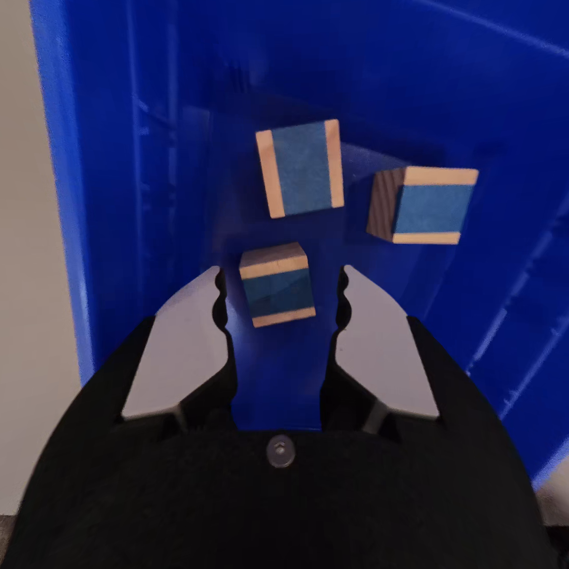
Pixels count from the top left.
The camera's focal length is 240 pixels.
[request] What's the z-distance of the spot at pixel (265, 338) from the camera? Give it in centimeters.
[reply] Around 19.6 cm
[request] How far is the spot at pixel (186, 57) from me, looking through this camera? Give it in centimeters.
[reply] Around 9.6 cm
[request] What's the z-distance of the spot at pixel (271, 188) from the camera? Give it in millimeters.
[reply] Around 118 mm
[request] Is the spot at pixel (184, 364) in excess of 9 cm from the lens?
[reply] No
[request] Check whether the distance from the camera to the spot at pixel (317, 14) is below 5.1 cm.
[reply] No
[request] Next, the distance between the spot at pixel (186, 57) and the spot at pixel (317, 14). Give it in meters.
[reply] Around 0.053 m
